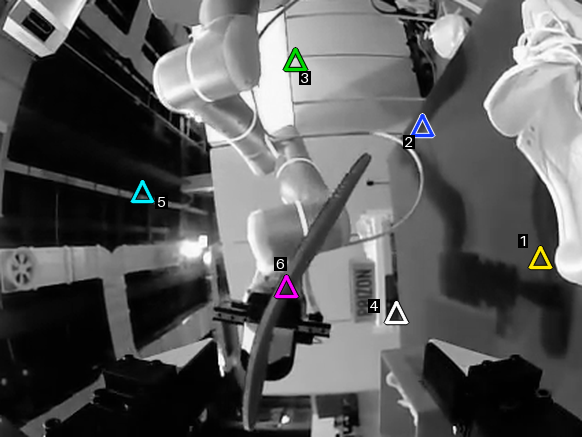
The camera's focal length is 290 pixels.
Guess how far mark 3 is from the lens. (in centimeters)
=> 226 cm
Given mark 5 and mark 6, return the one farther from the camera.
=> Mark 5
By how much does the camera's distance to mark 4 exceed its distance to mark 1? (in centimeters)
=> 149 cm
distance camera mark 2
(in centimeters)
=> 67 cm
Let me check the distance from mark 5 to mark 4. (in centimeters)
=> 523 cm
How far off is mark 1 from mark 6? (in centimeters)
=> 33 cm
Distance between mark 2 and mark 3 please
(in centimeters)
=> 198 cm
